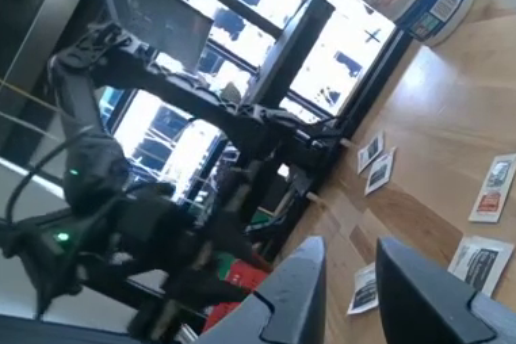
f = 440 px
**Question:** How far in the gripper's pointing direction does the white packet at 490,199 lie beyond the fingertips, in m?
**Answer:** around 0.222 meters

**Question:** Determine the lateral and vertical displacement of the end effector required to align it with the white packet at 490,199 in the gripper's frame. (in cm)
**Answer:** right: 12.7 centimeters; down: 8.0 centimeters

